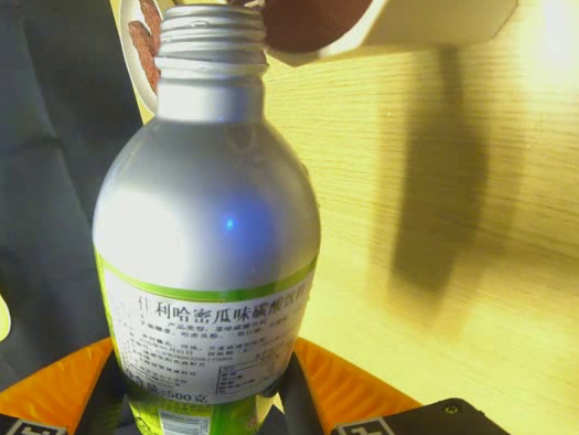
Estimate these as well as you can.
Q1. Camera distance of the point at column 168, row 304 in mm?
A1. ~79 mm

Q2. The coaster at pixel column 143, row 35: more than 900 mm from the lens or not? Yes or no?
A2. No

Q3. Quick check: how far is the silver bottle at pixel column 204, row 229 from the pale wooden table at pixel column 480, row 207 in mm?
A3. ~188 mm

Q4. Depth to the point at column 81, row 237, please. Measure in mm.
A4. ~654 mm

Q5. Which is closer: the pale wooden table at pixel column 480, row 207, the silver bottle at pixel column 204, row 229?
A5. The silver bottle

Q6. Work out how far the coaster at pixel column 143, row 35 is from the point at column 168, row 304. Measure in mm.
A6. ~494 mm

